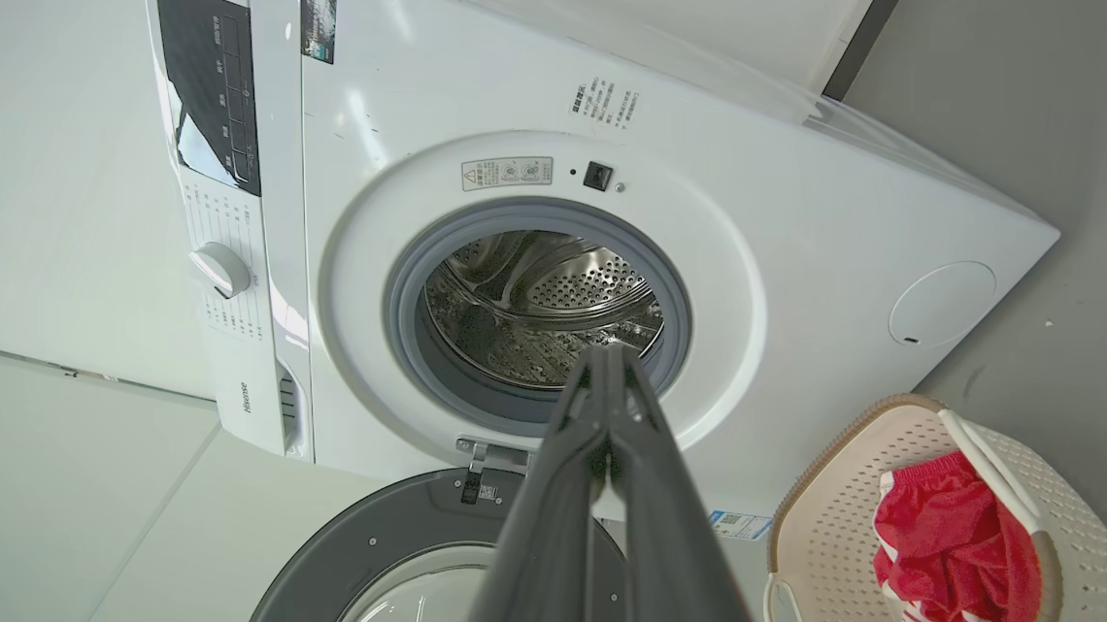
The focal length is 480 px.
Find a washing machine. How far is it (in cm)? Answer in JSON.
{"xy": [502, 185], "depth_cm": 44.0}
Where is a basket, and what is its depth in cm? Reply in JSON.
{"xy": [908, 431], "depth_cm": 49.9}
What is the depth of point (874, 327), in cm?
52.2
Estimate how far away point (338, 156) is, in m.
0.41
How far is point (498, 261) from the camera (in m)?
0.90
